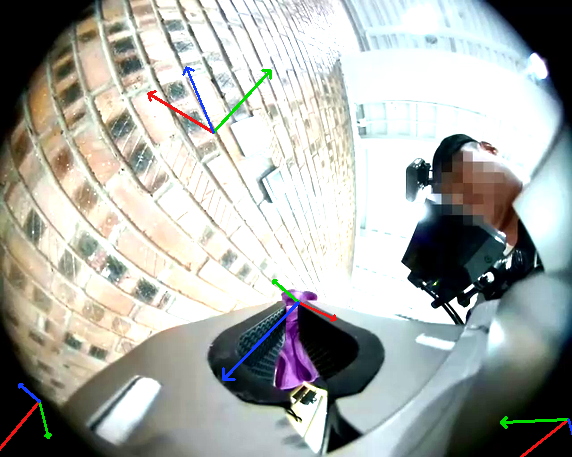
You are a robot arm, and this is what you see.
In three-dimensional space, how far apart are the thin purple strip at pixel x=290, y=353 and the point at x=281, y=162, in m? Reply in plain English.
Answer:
They're about 0.487 metres apart.
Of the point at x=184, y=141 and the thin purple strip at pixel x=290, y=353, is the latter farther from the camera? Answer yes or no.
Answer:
no
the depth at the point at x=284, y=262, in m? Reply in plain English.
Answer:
It's 0.557 metres away.
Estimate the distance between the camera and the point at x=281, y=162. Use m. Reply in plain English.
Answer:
Close to 0.425 metres.
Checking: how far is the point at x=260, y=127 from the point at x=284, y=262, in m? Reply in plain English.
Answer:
Straight line: 0.493 metres.
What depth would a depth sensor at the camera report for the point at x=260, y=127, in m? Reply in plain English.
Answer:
Roughly 0.320 metres.
